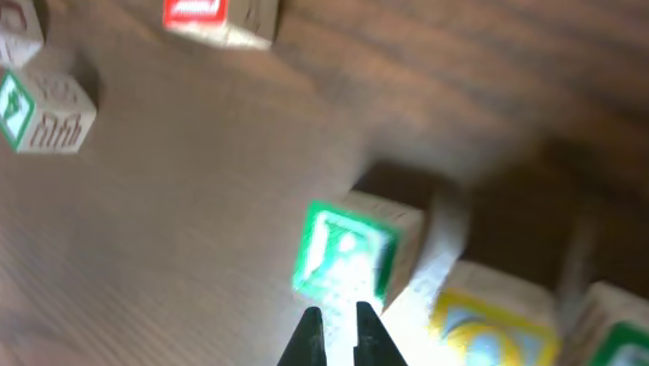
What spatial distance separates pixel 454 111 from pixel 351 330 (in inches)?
3.48

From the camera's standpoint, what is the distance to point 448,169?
129 millimetres

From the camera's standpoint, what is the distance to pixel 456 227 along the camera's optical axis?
0.13 meters

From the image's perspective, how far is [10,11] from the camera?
8.32 inches

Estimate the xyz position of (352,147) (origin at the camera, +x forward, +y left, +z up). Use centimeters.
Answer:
(14.4, -1.0, 1.3)

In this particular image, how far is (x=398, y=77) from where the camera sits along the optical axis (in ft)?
0.44

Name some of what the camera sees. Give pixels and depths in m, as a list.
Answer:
- yellow block (490, 340): 0.097 m

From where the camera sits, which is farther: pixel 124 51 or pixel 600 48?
pixel 124 51

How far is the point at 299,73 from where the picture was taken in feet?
0.50

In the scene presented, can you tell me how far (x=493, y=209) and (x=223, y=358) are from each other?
0.445ft

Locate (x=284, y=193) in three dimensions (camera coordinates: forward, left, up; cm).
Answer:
(15.8, 1.6, -0.4)

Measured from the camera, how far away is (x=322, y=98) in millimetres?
148

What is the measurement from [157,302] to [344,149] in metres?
0.13

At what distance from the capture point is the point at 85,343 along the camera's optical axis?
227 millimetres

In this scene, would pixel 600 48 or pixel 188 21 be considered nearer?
pixel 600 48

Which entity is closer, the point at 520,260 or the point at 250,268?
the point at 520,260

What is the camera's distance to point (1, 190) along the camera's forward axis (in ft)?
0.84
